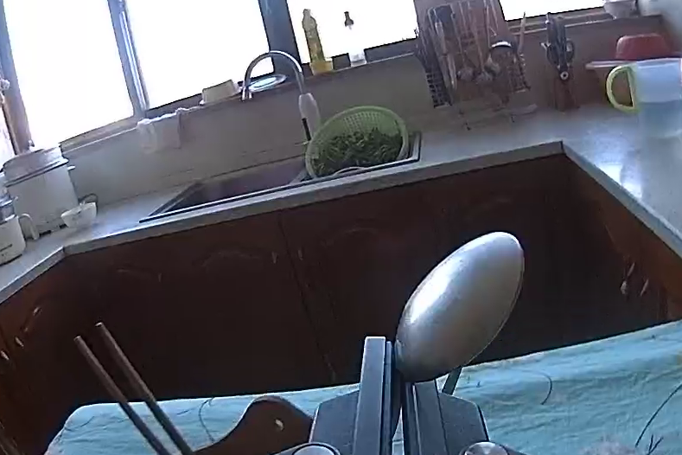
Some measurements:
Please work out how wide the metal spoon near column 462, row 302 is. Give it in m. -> Just about 0.018 m.
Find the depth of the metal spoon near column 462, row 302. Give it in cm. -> That's 9.9 cm.
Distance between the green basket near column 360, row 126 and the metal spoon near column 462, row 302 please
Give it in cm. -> 147.7 cm
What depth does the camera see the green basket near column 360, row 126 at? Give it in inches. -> Close to 60.9 in.
